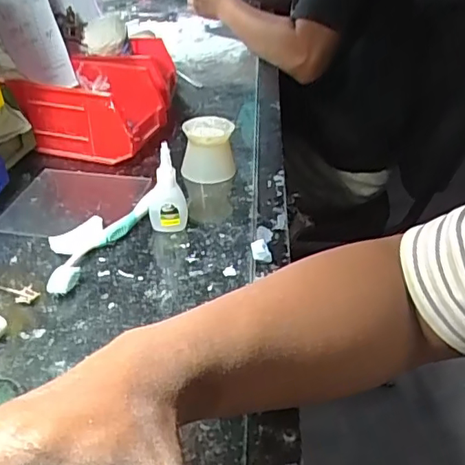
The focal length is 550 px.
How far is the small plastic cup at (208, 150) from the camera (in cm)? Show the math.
Edges: (208, 115), (208, 184)
Physical size: about 7.7 cm
Apparent size = 184 - 115 = 69 px
Distance from the camera = focal length * physical size / apparent size = 550 * 7.7 / 69 = 61.4 cm
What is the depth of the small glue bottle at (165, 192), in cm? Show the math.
Edges: (166, 141), (165, 232)
Physical size: about 8.4 cm
Apparent size = sqrt((166 - 165)^2 + (232 - 141)^2) = 91 px
Distance from the camera = focal length * physical size / apparent size = 550 * 8.4 / 91 = 50.8 cm
